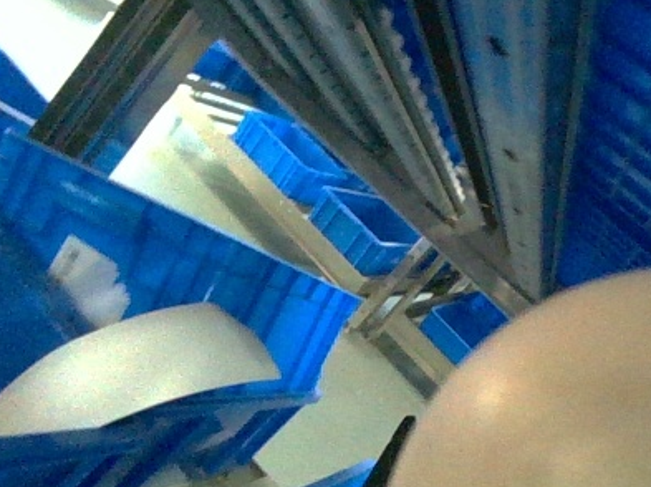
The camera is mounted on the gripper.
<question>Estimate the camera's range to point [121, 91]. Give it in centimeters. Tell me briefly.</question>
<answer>Point [121, 91] appears at a camera distance of 88.6 cm.</answer>
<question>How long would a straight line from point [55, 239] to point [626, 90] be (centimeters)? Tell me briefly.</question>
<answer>The distance of point [55, 239] from point [626, 90] is about 65.3 cm.</answer>
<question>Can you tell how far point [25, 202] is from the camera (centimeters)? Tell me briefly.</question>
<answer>From the lens, point [25, 202] is about 76.3 cm away.</answer>
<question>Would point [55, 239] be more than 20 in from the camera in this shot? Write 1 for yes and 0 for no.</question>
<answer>1</answer>
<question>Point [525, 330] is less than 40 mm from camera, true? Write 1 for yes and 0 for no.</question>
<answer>0</answer>
